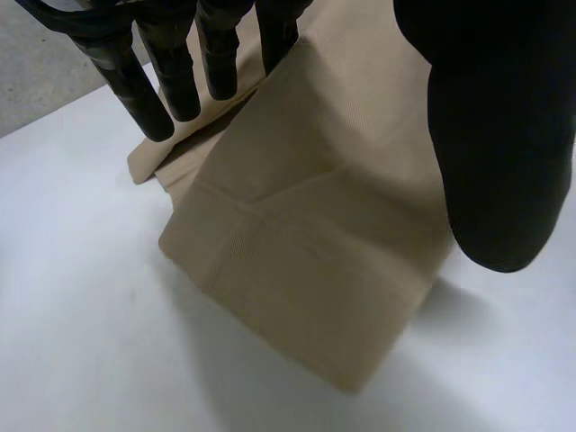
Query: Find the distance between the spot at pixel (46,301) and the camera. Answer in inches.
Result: I'd say 7.6 inches.
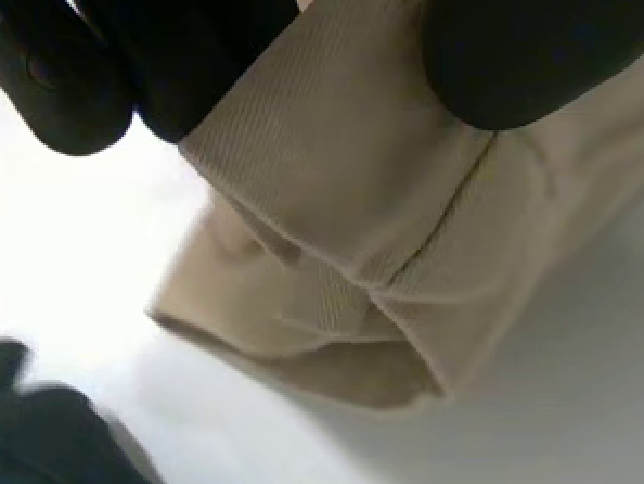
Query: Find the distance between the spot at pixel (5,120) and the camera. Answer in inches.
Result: I'd say 18.1 inches.
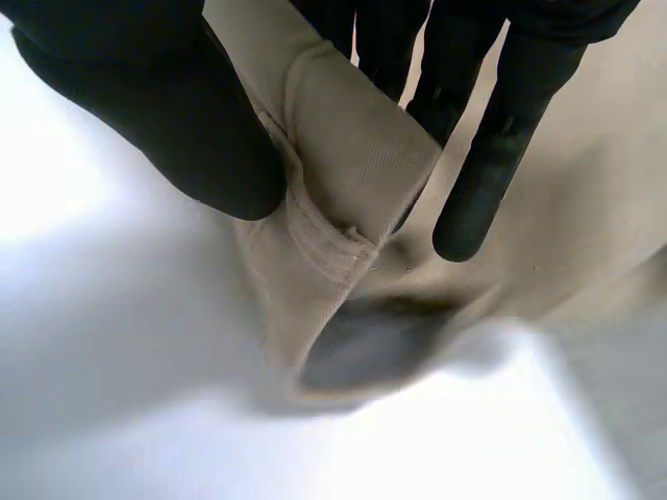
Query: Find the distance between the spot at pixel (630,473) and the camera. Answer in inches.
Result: I'd say 18.4 inches.
